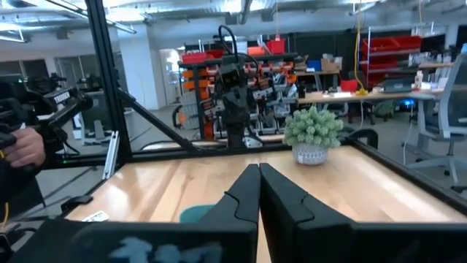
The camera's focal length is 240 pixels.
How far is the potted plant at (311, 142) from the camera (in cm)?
61.1
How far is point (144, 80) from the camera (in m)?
4.780
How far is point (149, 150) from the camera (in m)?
0.780
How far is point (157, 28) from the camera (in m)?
4.643
